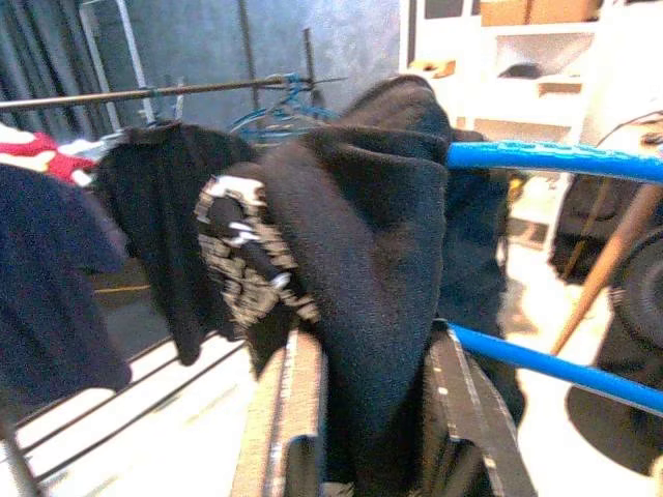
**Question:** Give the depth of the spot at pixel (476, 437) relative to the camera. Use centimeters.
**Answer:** about 6.5 cm

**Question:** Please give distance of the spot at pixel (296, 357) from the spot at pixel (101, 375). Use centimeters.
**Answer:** about 94.6 cm

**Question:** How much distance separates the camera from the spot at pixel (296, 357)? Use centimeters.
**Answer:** about 7.8 cm

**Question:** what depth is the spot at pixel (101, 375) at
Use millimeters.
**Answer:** about 862 mm

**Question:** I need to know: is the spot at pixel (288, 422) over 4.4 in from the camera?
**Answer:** no

